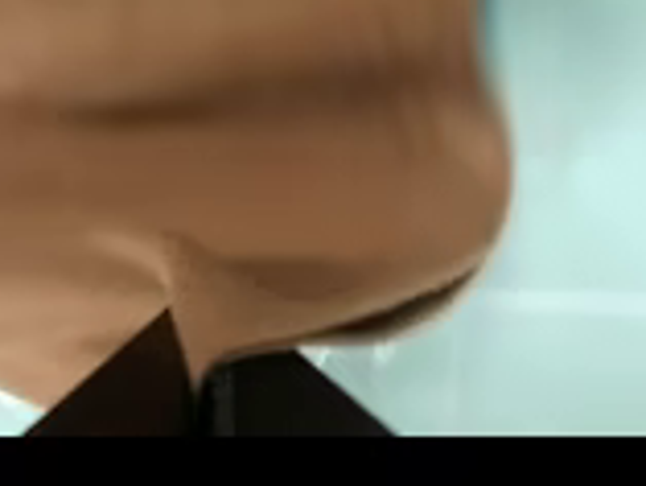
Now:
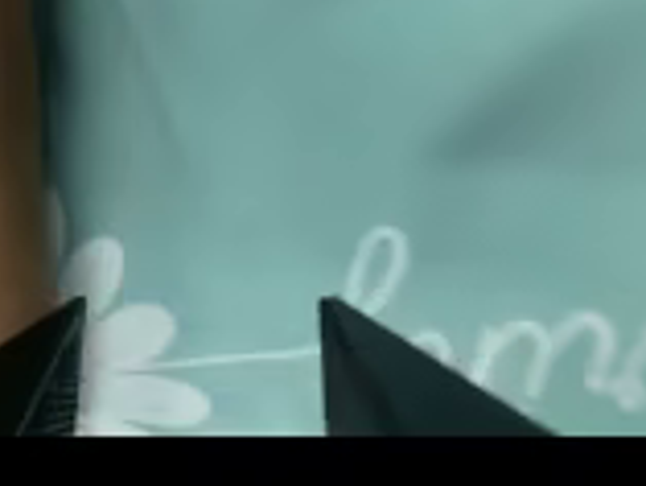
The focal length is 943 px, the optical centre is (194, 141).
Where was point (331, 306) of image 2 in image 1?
on the gripper
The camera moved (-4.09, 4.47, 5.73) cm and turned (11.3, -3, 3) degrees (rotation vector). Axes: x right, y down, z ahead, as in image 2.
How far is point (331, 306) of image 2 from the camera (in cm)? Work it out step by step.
Same point in image 1: it moves with the camera, so can't triangulate
Depth ~ 18.9 cm
